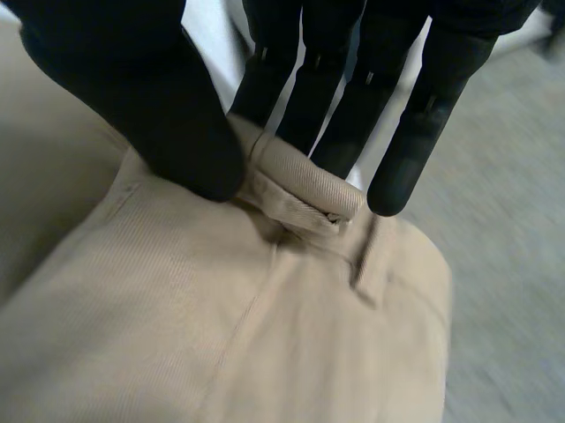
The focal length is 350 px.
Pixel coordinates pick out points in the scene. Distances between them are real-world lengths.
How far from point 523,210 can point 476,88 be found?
0.32 m

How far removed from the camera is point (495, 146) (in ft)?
2.30

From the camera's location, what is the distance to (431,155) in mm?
767

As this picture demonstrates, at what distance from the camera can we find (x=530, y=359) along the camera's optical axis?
52.2cm

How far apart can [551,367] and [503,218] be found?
251 mm

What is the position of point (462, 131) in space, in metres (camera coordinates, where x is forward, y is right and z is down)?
(0.756, 0.400, -0.169)

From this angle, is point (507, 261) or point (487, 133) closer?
point (507, 261)

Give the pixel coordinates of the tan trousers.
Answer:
[222,327]

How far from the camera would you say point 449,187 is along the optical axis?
0.71m

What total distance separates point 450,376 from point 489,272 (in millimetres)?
190

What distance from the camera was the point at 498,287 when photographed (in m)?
0.59

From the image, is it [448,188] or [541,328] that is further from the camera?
[448,188]

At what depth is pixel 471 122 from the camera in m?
0.75

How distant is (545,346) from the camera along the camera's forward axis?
52.1cm

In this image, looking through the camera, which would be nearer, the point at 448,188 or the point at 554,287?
the point at 554,287

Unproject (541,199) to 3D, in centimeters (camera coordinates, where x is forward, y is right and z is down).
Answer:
(61.4, 46.7, -1.6)

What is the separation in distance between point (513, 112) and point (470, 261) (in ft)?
1.11

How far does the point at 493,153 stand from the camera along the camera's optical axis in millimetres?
696
